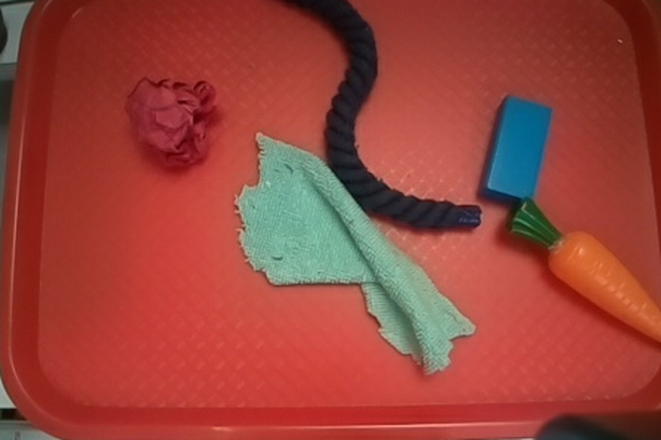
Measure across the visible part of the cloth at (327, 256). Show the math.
Physical size ≈ 15.0 cm
Opposite edges: (259, 183), (433, 371)
Apparent size = √((433 − 259)² + (371 − 183)²) = 256 px
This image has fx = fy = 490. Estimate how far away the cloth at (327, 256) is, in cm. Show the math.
Distance from the camera = focal length × physical size / apparent size = 490 × 15.0 / 256 = 28.7 cm
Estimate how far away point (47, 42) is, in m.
0.291
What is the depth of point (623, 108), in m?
0.303
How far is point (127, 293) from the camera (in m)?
0.287
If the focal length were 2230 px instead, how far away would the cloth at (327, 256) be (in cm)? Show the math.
Distance from the camera = focal length × physical size / apparent size = 2230 × 15.0 / 256 = 130.7 cm
